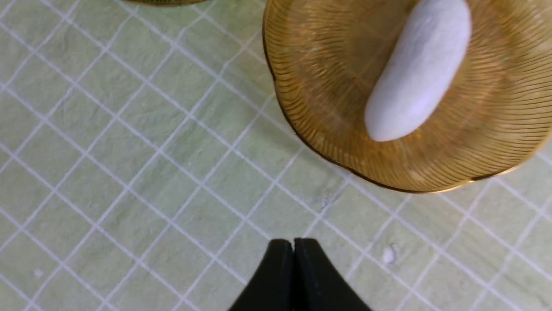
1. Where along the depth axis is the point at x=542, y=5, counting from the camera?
13.5 in
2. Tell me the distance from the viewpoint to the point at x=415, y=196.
13.9 in
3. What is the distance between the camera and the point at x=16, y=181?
14.1 in
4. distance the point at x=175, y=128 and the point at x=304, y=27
5.6 in
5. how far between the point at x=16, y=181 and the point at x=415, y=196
13.3 in
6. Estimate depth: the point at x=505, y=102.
13.9 in
